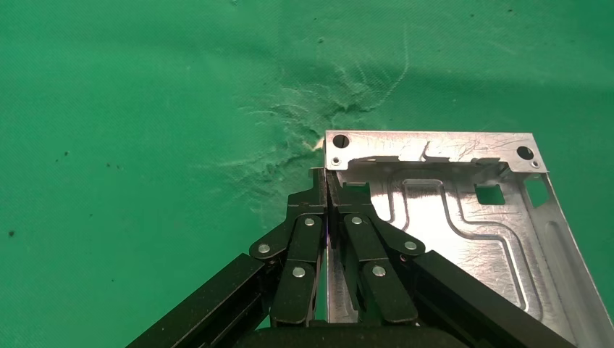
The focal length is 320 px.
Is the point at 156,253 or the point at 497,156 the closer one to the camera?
the point at 497,156

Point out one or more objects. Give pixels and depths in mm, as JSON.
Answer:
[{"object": "bracket", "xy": [464, 217], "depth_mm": 153}]

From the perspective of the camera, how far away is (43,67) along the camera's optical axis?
0.586 feet

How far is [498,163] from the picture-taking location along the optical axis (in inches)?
5.92

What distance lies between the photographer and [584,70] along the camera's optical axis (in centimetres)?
18.7

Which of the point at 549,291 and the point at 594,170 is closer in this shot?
the point at 549,291

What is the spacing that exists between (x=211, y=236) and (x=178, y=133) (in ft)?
0.20

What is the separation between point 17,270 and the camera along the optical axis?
0.18 m

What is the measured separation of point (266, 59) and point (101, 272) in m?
0.15

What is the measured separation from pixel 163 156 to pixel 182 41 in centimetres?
6.7

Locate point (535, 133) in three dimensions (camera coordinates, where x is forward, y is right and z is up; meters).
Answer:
(0.186, 0.135, 0.026)

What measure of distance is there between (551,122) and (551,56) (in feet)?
0.13

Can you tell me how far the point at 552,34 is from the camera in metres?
0.19

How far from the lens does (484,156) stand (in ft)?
0.49

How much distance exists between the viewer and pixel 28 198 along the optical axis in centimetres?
17.9

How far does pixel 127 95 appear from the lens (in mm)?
180

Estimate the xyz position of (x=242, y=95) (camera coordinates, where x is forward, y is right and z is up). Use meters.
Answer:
(0.181, -0.038, 0.047)
